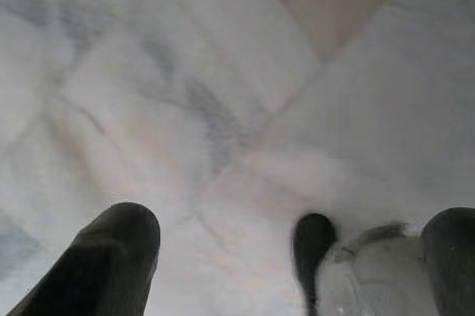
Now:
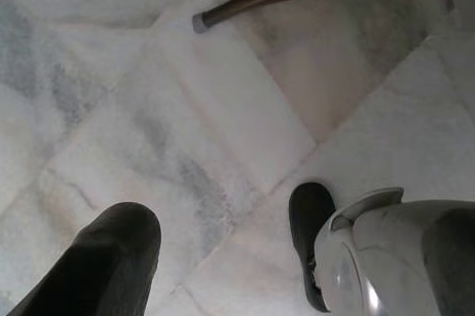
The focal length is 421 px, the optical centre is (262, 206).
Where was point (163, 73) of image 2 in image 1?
out of view
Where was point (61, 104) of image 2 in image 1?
[70, 31]
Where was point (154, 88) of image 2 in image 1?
[161, 13]
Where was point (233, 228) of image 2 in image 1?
[242, 149]
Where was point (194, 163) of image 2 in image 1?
[202, 85]
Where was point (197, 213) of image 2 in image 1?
[206, 136]
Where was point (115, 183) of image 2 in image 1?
[124, 107]
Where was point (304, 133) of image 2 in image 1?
[311, 52]
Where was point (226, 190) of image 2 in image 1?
[234, 111]
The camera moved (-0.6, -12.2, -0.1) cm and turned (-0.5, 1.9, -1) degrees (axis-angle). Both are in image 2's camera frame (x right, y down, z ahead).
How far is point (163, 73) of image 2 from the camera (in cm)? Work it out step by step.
Same point in image 1: out of view, so can't triangulate
Estimated depth ≈ 61.2 cm
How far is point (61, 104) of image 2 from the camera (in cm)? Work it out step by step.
Same point in image 1: (70, 31)
Lens distortion: small
With the camera's turn undone = (70, 31) rotated by (0.5, -1.9, 1) degrees = (55, 20)
Parallax in y = 20 - 104 = -84 px
Pixels from centre = 20 - 206 = -186 px
Depth = (focal length × move down - pixels from centre × move ahead) / parallax = (421 × (-12.2) - (-186) × (-0.1)) / (-84) = (-5136.2 - 18.6) / (-84) = -5154.8 / (-84) = 61.4 cm
